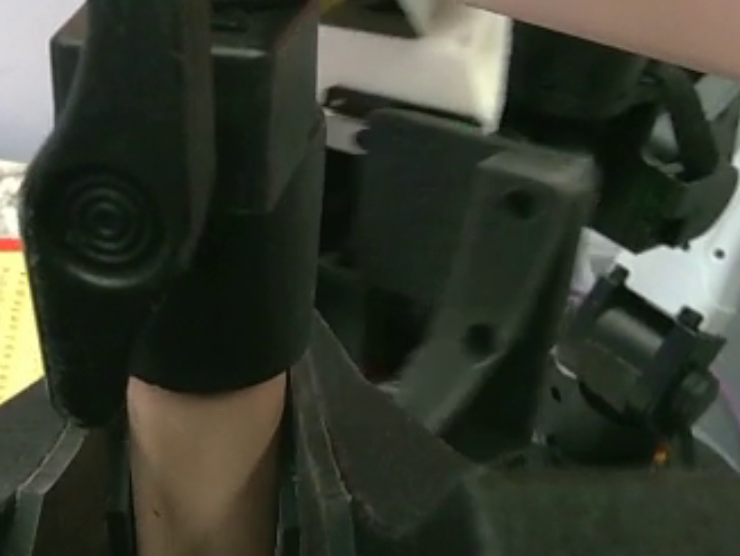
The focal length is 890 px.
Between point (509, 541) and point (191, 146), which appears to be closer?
point (509, 541)

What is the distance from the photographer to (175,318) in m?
0.093

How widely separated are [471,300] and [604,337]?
1.155ft

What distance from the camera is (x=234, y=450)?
104mm

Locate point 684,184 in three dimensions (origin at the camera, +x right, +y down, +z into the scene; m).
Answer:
(0.104, -0.032, 0.311)

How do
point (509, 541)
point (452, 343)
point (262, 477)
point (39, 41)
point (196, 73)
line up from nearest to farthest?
1. point (509, 541)
2. point (196, 73)
3. point (262, 477)
4. point (452, 343)
5. point (39, 41)

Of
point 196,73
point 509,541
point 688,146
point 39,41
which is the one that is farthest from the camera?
point 39,41

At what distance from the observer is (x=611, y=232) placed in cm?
34.0

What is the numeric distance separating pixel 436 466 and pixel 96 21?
0.048 m

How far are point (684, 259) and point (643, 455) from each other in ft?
0.486

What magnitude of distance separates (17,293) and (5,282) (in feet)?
0.054

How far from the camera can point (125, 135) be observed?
2.69 inches

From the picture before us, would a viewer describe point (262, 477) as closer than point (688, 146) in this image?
Yes

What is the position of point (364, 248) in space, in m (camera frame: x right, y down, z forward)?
(-0.002, -0.008, 0.243)

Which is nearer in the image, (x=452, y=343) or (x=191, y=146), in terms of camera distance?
(x=191, y=146)

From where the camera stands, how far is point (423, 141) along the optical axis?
0.741ft

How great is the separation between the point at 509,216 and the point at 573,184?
16 millimetres

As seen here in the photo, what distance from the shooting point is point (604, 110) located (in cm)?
30.0

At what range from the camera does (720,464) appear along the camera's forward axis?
2.187 ft

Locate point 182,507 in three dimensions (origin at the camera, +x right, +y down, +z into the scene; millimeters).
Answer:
(-23, 27, 107)

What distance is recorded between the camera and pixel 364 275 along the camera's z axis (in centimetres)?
24.6

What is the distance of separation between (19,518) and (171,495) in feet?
0.136

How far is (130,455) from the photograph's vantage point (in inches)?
4.26
